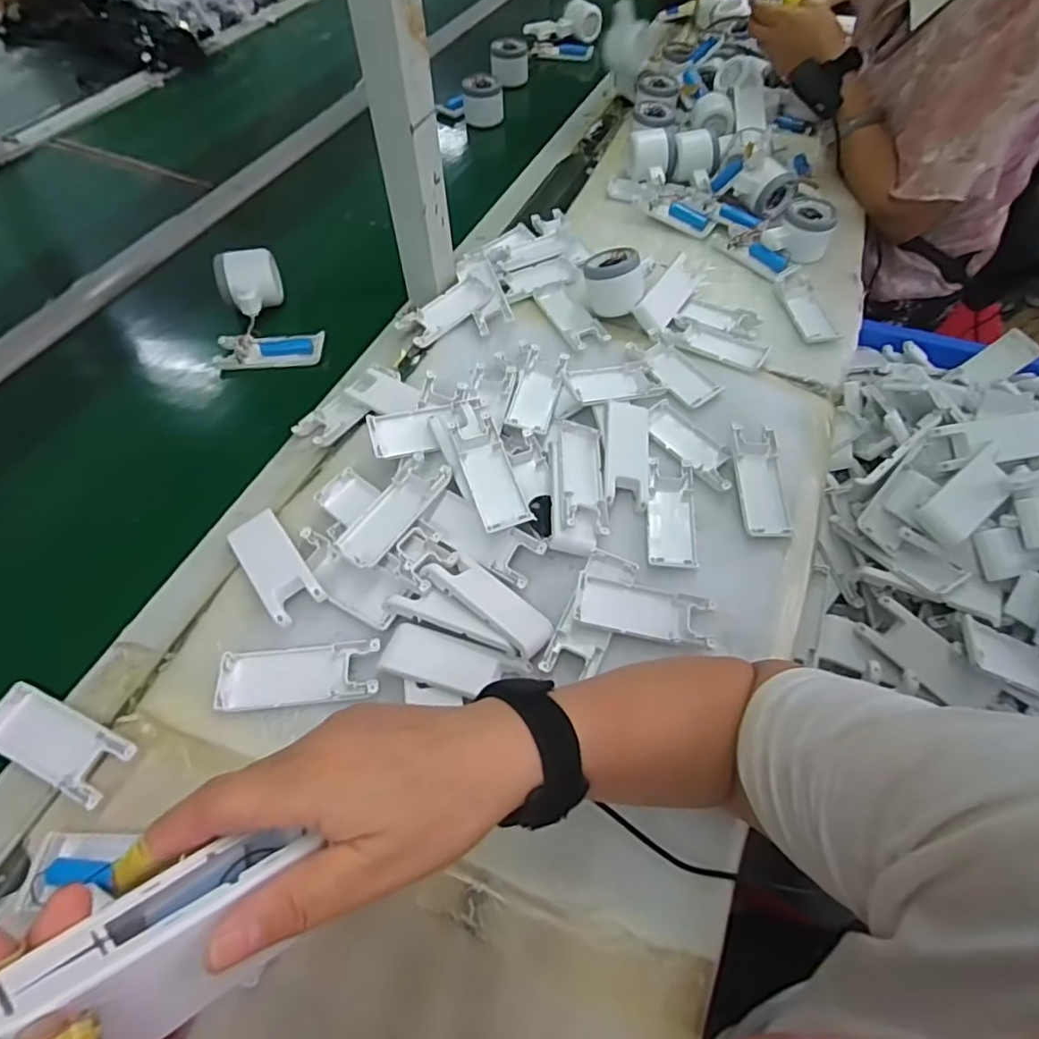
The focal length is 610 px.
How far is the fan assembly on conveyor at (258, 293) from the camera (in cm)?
63.5
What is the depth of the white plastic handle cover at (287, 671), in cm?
42.9
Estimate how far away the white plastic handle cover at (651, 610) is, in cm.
46.2
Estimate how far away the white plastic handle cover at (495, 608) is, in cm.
45.9
